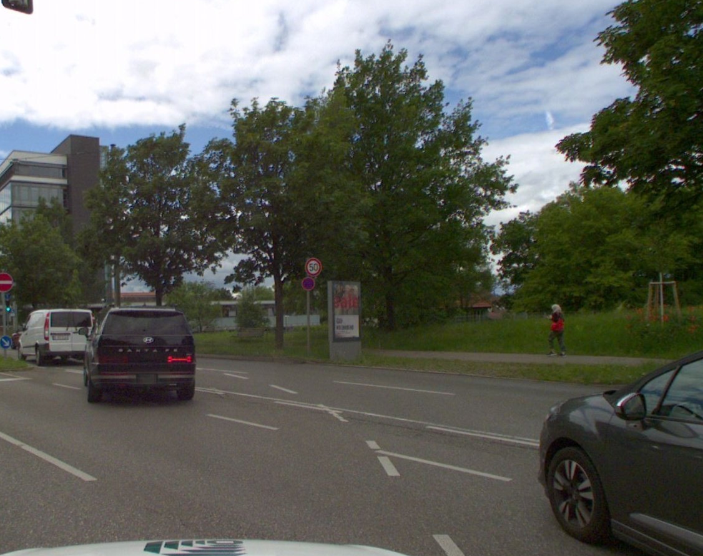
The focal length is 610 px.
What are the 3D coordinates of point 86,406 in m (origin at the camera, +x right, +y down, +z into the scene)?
(-4.29, 2.06, 9.08)

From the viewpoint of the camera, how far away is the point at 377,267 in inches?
1196

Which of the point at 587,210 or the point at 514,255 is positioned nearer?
the point at 587,210

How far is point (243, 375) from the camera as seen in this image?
15462mm

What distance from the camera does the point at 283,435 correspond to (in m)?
7.50

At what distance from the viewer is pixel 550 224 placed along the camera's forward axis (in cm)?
5655

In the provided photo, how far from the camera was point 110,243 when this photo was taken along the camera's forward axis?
25.8 meters

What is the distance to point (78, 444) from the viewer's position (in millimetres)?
6394

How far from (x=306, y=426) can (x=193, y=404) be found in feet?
8.81

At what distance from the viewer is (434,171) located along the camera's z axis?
26.4m

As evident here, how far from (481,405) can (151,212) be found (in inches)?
697

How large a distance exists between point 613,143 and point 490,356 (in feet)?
31.0

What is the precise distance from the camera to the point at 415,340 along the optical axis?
2663 cm

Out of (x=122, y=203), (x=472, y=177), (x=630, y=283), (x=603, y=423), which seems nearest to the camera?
(x=603, y=423)

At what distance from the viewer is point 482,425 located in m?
9.04

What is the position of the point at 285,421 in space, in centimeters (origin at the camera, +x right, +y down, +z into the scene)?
(-96, 198, 846)

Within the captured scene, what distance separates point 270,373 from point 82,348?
22.0 feet

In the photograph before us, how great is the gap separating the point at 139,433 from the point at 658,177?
12.4 m

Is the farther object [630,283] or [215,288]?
[215,288]

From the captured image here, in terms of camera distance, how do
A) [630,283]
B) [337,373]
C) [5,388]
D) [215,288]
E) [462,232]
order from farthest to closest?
[215,288]
[630,283]
[462,232]
[337,373]
[5,388]

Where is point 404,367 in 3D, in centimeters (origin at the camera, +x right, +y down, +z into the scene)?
(126, 246, 1763)

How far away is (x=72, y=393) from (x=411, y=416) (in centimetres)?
643

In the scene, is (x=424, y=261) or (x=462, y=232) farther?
(x=424, y=261)
